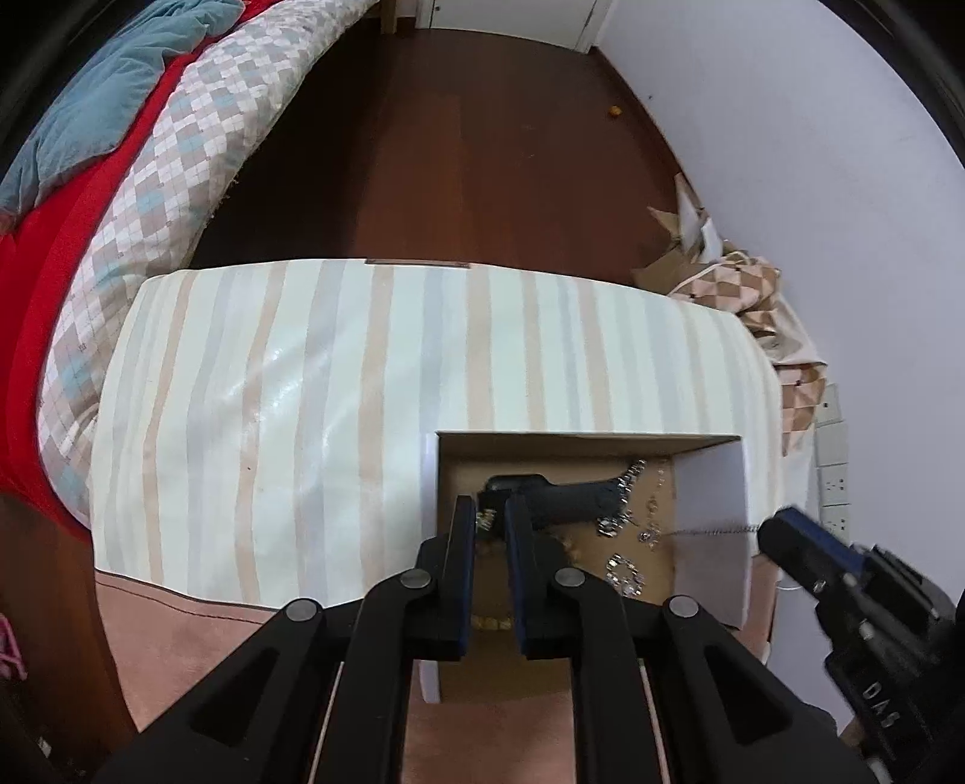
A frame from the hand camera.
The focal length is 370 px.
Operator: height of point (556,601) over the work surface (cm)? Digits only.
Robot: 13.1
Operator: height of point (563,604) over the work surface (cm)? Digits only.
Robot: 13.3
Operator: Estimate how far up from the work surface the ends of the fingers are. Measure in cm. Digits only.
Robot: 7.5
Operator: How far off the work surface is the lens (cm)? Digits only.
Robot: 20.8
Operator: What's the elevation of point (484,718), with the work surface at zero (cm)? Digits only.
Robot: 0.0
